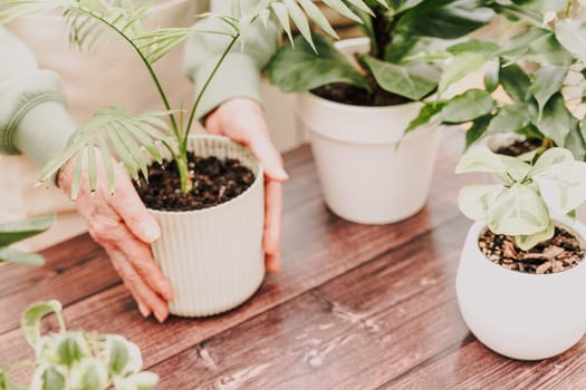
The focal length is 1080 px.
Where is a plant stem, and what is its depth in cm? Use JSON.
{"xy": [144, 61], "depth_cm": 104.6}
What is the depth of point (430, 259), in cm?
122.5
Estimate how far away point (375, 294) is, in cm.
117.6
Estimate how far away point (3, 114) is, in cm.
113.9
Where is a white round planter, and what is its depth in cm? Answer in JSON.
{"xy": [370, 154], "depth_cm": 124.3}
